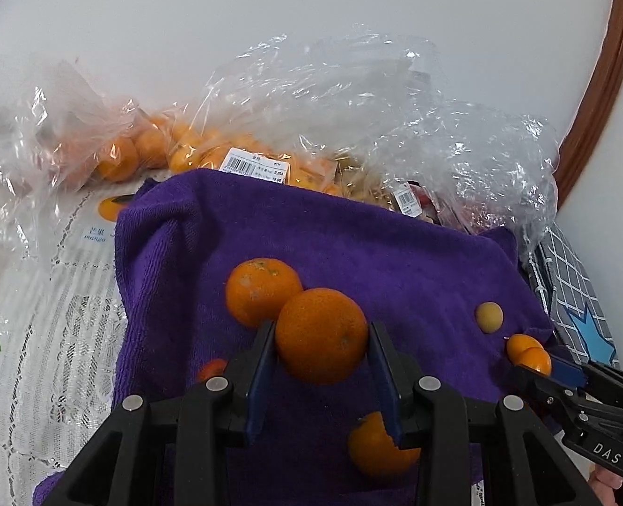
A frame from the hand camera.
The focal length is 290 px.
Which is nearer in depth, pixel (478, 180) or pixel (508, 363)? pixel (508, 363)
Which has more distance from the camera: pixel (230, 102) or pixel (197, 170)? pixel (230, 102)
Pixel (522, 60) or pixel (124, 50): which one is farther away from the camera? pixel (522, 60)
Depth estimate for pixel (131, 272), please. 12.7cm
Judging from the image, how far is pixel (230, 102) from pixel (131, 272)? 19.0cm
